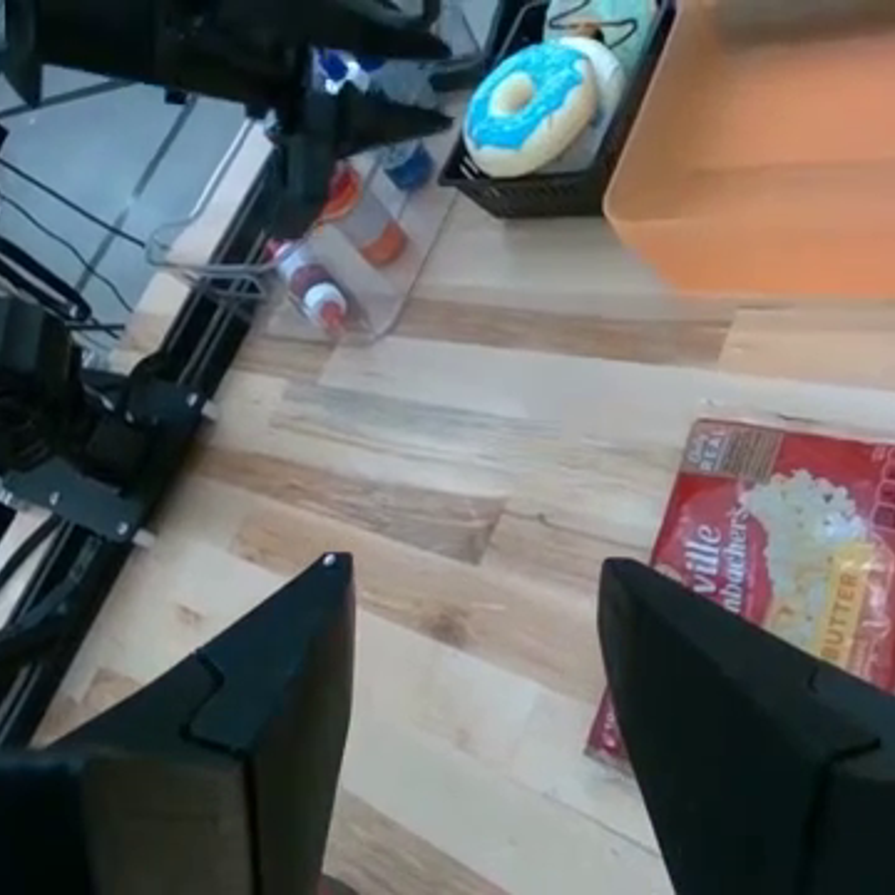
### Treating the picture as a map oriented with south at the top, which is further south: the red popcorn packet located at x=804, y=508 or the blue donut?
the blue donut

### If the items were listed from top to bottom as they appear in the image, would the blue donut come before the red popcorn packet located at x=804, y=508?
yes

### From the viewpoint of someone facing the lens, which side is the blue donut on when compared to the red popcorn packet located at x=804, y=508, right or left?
right

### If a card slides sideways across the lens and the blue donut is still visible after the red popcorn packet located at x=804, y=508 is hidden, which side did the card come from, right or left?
right

